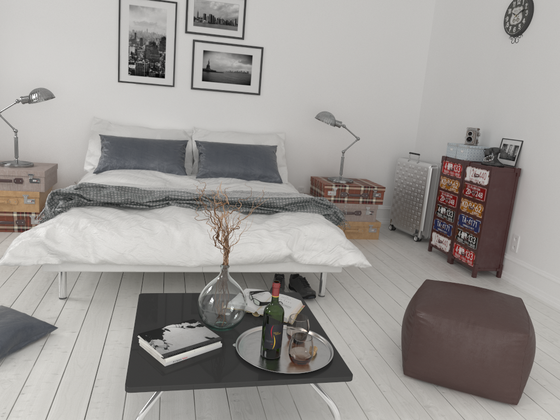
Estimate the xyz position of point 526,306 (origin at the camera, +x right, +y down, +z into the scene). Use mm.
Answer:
(1780, 697, 3504)

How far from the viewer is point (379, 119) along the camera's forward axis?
5.48m

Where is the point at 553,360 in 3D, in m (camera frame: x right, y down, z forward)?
(1.53, 0.85, 2.72)

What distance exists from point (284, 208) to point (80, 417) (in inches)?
77.5

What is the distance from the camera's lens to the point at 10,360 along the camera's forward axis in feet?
7.48

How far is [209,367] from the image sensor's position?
1773mm

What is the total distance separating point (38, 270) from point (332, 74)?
348cm

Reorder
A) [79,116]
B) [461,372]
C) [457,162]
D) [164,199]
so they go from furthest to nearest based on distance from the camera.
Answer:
[79,116]
[457,162]
[164,199]
[461,372]

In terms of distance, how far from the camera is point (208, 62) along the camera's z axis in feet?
16.2

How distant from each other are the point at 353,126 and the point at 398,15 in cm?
127

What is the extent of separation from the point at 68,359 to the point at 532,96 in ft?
12.3

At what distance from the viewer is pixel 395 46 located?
17.5 feet

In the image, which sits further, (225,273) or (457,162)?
(457,162)

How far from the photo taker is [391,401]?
2.20m

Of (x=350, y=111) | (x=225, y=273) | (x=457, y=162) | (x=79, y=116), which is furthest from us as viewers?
(x=350, y=111)

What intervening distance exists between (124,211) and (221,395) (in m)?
1.50

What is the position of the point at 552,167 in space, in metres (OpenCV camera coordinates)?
(2.04, -0.32, 3.63)

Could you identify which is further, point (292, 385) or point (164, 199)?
point (164, 199)

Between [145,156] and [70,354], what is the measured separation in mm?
2353

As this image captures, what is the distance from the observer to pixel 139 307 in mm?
2222

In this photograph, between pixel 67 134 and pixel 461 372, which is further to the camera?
pixel 67 134

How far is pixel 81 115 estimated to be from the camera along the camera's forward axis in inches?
189

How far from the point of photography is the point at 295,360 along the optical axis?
1817 mm
